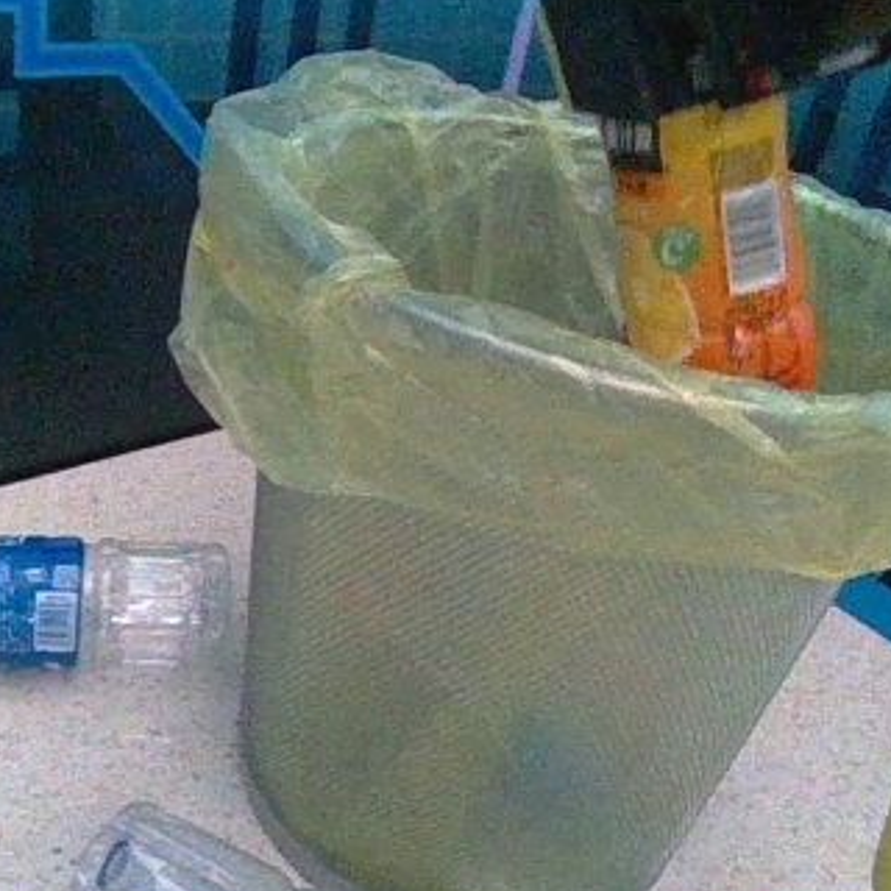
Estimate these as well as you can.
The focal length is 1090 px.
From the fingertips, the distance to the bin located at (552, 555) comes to 23.7 cm.
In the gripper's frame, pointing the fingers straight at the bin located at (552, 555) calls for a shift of 6.2 cm to the right and 10.4 cm down.
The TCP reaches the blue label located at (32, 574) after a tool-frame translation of 14.6 cm to the left, 21.6 cm down and 35.3 cm forward.
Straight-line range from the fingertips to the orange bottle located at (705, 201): 26.0 cm.
